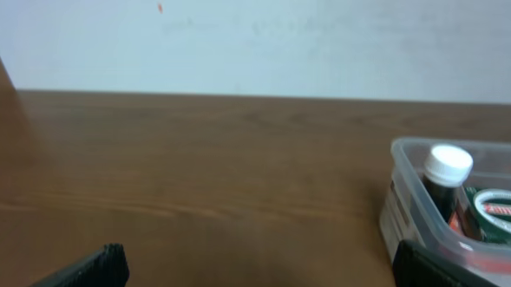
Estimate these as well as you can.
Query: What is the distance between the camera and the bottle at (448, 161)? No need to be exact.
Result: 8 in
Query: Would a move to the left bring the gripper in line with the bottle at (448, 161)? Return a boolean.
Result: false
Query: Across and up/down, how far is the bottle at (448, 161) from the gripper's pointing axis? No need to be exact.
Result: 6 in to the right; 1 in down
